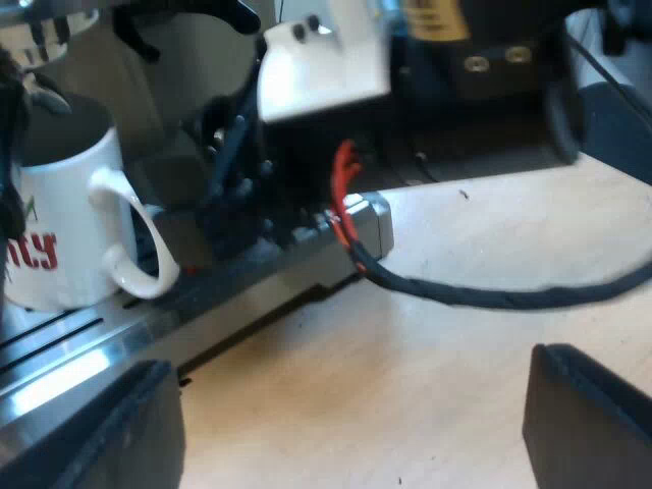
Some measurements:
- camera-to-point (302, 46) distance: 22 cm.
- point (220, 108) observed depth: 24 cm.
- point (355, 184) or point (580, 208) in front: Point (355, 184).
